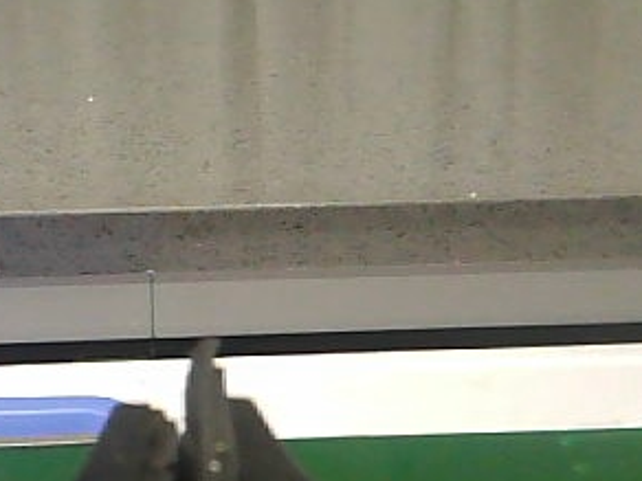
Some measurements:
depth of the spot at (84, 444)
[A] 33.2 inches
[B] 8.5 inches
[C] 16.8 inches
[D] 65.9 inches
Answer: C
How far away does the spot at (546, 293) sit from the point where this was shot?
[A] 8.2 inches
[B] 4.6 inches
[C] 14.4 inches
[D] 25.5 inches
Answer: D
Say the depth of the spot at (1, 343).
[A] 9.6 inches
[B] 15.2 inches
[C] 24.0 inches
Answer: C
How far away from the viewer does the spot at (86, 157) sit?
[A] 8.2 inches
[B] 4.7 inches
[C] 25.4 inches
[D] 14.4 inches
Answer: C
